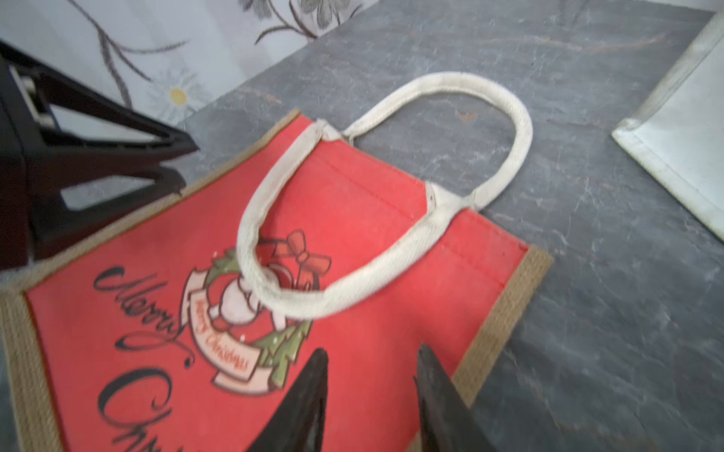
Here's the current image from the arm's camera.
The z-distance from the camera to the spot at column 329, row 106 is 0.296 metres.
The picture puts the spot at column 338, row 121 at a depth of 0.278 metres.
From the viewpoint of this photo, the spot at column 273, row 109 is 0.313 metres away.
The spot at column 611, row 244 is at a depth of 0.163 metres.
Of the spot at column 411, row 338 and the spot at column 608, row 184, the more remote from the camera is the spot at column 608, row 184.
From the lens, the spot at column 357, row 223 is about 0.190 metres away.
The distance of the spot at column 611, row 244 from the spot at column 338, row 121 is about 0.248 metres.
